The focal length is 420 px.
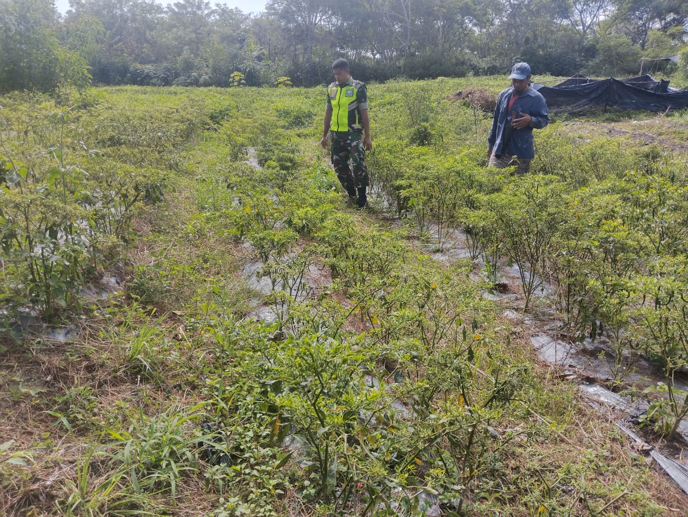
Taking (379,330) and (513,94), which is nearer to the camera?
(379,330)

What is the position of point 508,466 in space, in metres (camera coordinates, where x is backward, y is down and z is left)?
(-1.99, 0.99, -0.78)

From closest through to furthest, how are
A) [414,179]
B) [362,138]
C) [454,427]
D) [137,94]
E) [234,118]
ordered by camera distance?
[454,427] < [414,179] < [362,138] < [234,118] < [137,94]

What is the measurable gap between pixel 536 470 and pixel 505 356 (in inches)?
22.9

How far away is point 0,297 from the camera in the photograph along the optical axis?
2297 mm

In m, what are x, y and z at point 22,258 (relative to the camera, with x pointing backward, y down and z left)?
(-2.30, 0.00, 1.76)

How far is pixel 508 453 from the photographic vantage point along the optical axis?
6.72 feet

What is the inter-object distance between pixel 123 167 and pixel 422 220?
3.16 metres

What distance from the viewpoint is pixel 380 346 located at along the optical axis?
7.08ft

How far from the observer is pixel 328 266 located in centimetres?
395

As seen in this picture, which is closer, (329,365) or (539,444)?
(329,365)

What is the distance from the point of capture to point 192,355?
2537mm

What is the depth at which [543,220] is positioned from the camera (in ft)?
10.3

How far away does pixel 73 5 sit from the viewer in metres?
49.4

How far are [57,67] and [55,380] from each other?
37.4 ft

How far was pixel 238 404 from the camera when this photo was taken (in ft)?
6.72

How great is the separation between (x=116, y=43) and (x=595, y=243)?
50671 millimetres

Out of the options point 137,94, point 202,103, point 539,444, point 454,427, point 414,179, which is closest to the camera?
point 454,427

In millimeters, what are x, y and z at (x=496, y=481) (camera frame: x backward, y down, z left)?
(-1844, 979, -669)

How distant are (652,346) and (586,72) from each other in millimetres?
37388

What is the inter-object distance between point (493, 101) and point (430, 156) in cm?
881

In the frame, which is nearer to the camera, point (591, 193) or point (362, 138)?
point (591, 193)

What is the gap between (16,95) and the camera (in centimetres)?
725
